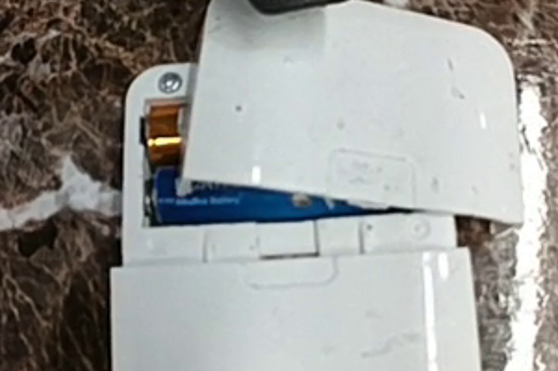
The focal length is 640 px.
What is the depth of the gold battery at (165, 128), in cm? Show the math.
Physical span ≈ 1.0 cm
Edges: (165, 104), (165, 166)
Span in the image = 166 - 104 = 62 px
Depth = focal length * physical span / span in the image = 640 * 1.0 / 62 = 10.3 cm
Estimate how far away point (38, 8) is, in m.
0.13
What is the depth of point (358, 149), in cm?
9.6
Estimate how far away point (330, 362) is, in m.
0.09
